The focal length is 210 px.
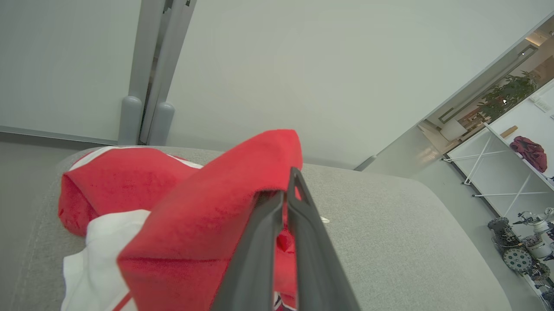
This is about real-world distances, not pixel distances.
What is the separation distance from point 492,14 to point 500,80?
441.8 centimetres

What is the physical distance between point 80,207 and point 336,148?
0.87 meters

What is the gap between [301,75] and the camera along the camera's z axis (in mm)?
583

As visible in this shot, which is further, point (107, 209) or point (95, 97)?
point (95, 97)

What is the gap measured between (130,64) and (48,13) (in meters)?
0.14

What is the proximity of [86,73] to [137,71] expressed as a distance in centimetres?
9.6

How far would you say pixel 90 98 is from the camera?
0.46m

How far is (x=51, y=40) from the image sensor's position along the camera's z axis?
1.176ft

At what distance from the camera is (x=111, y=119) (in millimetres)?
518

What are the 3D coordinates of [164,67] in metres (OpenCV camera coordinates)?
(-0.247, -0.192, 0.462)

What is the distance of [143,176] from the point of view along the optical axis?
18.1 cm

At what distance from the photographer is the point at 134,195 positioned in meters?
0.17

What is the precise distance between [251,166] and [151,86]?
50.9cm

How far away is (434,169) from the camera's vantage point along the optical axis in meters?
2.54

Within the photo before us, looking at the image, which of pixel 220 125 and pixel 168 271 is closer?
pixel 168 271

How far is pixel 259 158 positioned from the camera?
0.10 metres

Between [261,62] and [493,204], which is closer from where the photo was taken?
[261,62]

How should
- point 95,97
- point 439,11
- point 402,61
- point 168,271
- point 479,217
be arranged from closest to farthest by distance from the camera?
point 168,271 < point 95,97 < point 439,11 < point 402,61 < point 479,217

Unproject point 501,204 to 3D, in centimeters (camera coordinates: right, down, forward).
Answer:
(285.5, 64.8, 256.4)

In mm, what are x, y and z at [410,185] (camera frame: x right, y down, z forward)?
(458, 109, 718)

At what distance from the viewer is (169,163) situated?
19.9cm

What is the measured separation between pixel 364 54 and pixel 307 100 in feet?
0.66

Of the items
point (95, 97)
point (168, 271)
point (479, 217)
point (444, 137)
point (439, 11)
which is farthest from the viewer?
point (444, 137)
